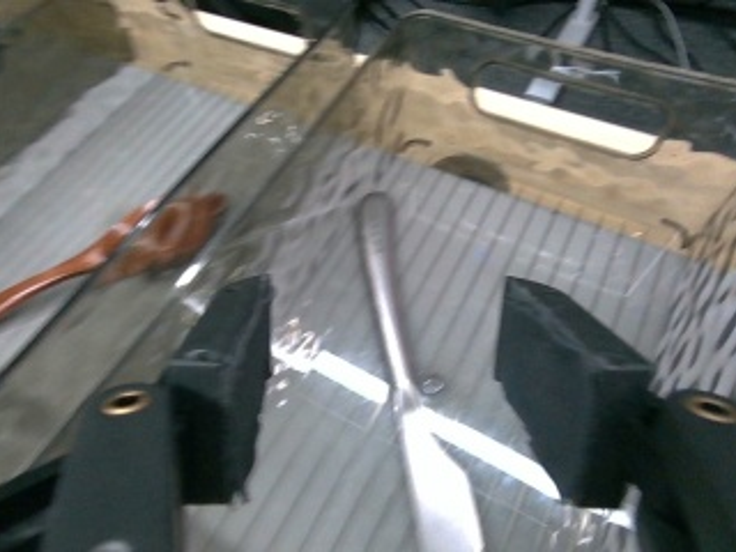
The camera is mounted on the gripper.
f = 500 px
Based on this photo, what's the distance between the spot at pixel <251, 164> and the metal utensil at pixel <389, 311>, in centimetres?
8.6 cm
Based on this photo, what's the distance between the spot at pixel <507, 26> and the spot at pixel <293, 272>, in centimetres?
141.4 cm
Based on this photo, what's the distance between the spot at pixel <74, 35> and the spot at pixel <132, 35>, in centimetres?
3.6 cm
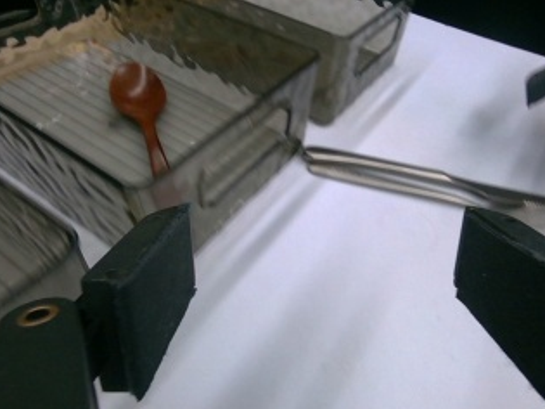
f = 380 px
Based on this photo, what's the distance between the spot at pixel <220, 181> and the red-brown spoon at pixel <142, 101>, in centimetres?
12.3 cm
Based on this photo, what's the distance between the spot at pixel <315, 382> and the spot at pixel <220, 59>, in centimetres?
23.4 cm
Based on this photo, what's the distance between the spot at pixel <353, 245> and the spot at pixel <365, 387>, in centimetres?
8.4 cm
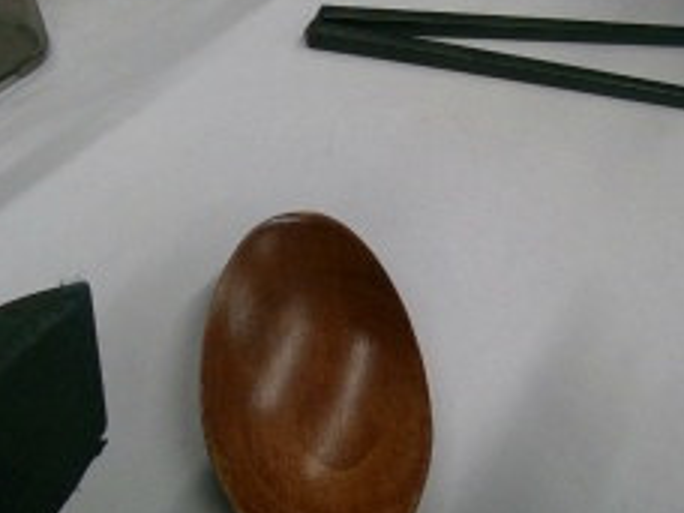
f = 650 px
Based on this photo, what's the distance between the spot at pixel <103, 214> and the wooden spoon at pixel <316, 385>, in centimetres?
6.8 cm
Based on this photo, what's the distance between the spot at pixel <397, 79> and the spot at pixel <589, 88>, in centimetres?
5.8 cm
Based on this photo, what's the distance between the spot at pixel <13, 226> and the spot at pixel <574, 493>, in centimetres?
13.3 cm
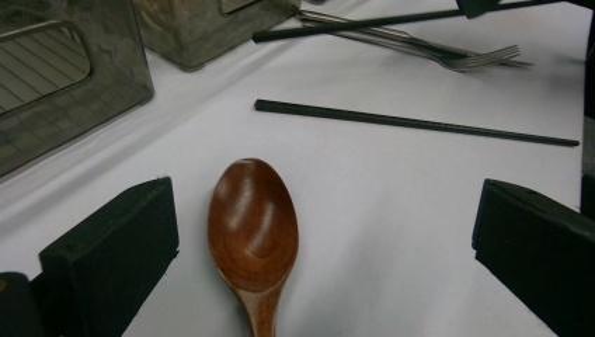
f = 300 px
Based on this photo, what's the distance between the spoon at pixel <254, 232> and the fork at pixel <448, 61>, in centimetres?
24.4 cm
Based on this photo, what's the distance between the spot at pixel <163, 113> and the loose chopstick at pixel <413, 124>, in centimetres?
17.3 cm
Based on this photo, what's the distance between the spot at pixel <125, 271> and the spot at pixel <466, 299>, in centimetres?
14.7 cm
